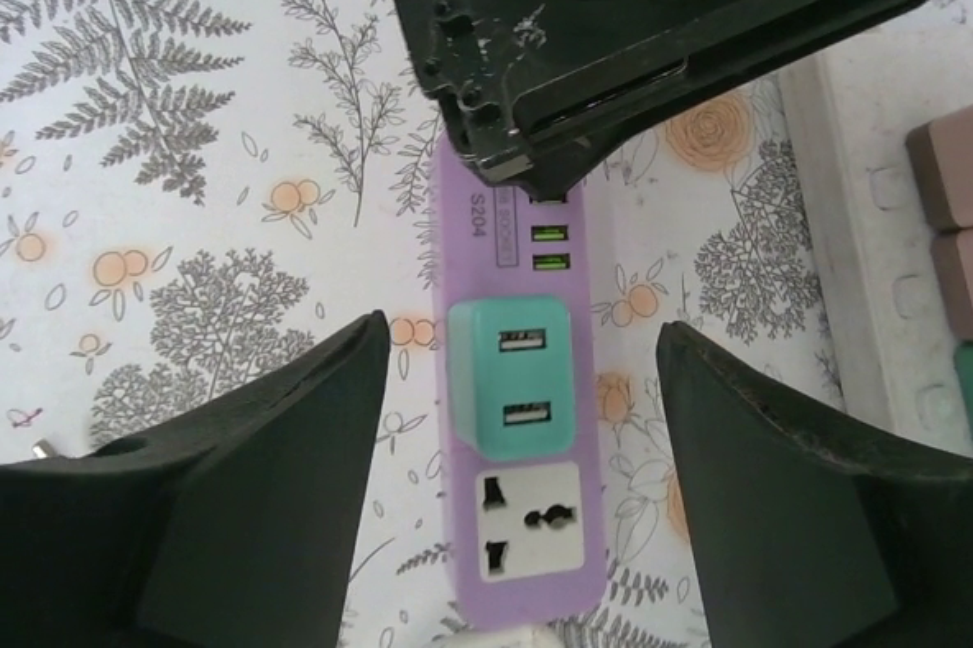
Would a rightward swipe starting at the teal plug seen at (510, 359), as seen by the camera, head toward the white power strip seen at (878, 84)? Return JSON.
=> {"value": "yes"}
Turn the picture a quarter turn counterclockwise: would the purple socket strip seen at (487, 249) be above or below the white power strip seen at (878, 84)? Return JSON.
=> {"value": "below"}
